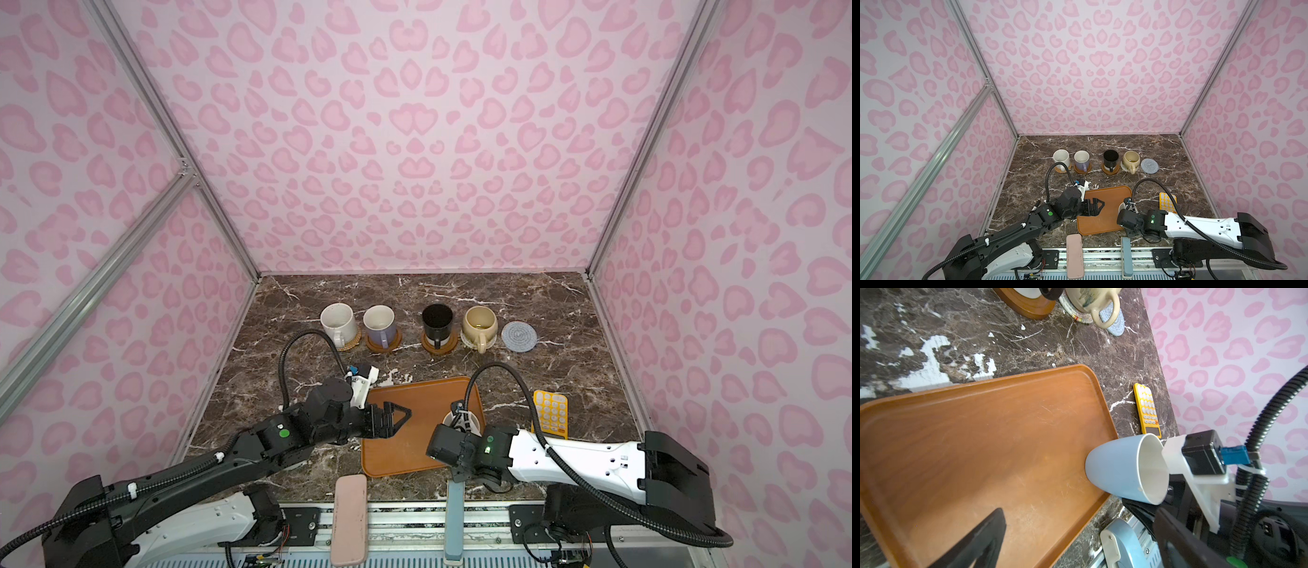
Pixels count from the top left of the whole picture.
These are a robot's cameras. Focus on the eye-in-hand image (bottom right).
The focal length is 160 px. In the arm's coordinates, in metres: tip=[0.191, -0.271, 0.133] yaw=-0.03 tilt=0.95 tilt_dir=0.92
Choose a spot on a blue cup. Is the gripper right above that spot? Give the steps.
Blue cup: at (1114, 469)
Spot straight below the gripper: (1010, 496)
Gap right in the image ≈ 0.108 m
Gap up in the image ≈ 0.027 m
Image right, in the arm's axes = (cos(yaw), sin(yaw)) = (cos(-0.03), sin(-0.03)) = (1.000, -0.030)
Image up, in the arm's axes = (-sin(yaw), cos(yaw)) = (0.030, 1.000)
Move = gap right × image right + gap up × image up = 0.108 × (1.000, -0.030) + 0.027 × (0.030, 1.000) = (0.109, 0.024) m
Goal = tip + move = (0.191, -0.271) + (0.109, 0.024) = (0.300, -0.247) m
Distance to move = √(0.109² + 0.024²) = 0.112 m
Lined up (within 0.02 m)? 0.112 ≥ 0.02, so no
